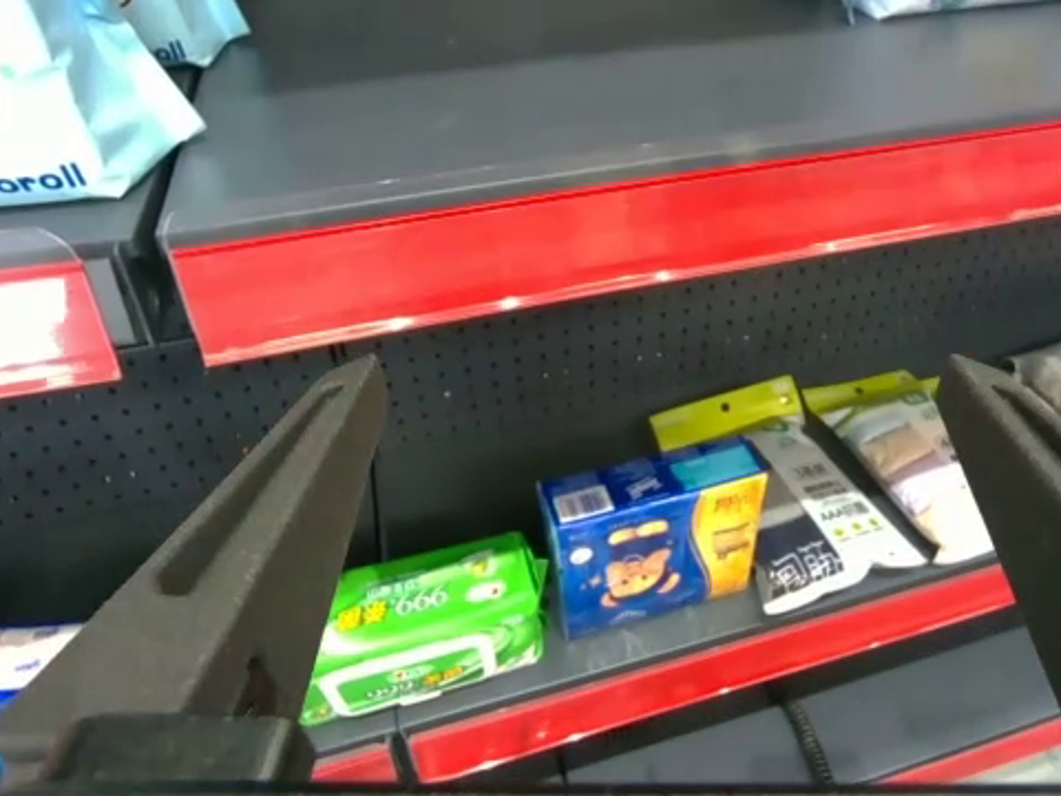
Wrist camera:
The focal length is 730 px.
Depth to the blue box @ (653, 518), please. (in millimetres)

In this image, the depth of the blue box @ (653, 518) is roughly 509mm.

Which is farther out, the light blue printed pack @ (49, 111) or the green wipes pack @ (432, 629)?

Of the pair the light blue printed pack @ (49, 111) and the green wipes pack @ (432, 629), the one farther out is the green wipes pack.

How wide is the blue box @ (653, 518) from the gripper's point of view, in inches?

The physical width of the blue box @ (653, 518) comes out to 6.1in.

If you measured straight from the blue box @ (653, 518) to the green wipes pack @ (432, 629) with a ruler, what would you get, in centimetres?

The real-world distance between the blue box @ (653, 518) and the green wipes pack @ (432, 629) is approximately 16.6cm.

